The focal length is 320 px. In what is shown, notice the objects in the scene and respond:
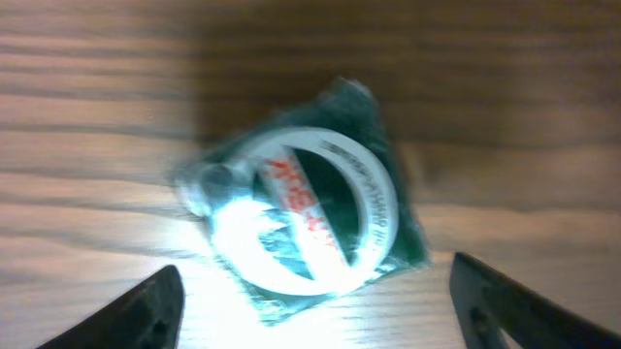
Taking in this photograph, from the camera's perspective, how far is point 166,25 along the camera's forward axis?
10.3 centimetres

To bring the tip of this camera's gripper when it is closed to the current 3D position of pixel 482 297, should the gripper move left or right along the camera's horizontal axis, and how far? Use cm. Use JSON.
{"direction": "right", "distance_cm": 4.5}

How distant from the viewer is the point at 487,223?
5.06 inches

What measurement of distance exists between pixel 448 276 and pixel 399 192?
0.062 meters

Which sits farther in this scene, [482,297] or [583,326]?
[482,297]

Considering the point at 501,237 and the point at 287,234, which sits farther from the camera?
the point at 501,237

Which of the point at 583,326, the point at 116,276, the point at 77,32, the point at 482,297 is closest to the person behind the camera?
the point at 583,326

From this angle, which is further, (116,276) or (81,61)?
(116,276)

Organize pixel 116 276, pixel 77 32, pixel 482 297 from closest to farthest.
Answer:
pixel 482 297
pixel 77 32
pixel 116 276

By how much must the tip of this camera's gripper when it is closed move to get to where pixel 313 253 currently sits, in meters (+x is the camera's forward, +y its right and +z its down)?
(0.000, 0.002, -0.011)

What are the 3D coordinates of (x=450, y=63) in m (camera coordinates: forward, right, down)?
(0.111, 0.051, -0.039)

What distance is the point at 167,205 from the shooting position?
0.390ft

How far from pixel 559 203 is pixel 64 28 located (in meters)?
0.194

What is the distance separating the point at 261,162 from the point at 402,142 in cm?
5.7

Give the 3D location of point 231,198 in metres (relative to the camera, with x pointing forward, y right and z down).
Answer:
(0.091, -0.022, 0.007)

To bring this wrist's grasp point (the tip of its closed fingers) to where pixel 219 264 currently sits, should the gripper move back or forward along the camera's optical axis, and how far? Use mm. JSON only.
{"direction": "forward", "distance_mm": 32}

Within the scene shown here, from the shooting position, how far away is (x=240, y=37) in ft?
0.346

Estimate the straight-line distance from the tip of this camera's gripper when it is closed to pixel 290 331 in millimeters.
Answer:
55

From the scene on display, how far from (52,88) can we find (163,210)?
0.182 ft

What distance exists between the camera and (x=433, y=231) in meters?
0.128

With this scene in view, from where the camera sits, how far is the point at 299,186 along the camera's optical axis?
0.299 feet

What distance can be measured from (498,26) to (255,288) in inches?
4.75

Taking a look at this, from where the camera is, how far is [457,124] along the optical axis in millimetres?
117

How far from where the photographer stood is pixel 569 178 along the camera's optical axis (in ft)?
0.411

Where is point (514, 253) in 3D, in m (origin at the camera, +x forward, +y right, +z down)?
(0.133, 0.088, 0.034)

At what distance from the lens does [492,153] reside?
0.121m

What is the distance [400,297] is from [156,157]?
11.4cm
